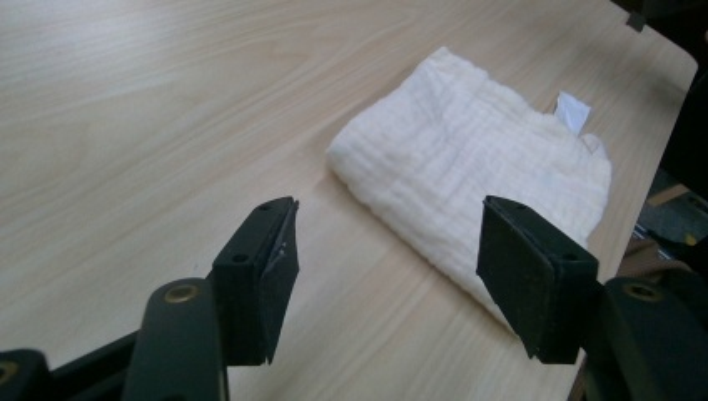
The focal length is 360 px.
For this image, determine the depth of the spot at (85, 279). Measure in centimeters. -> 14.4 centimeters
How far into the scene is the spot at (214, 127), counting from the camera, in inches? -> 7.7 inches
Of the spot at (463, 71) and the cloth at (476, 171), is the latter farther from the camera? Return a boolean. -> False
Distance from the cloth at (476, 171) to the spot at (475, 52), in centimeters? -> 14.9 centimeters
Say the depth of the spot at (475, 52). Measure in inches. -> 12.0 inches
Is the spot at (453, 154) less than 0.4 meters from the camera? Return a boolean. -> True
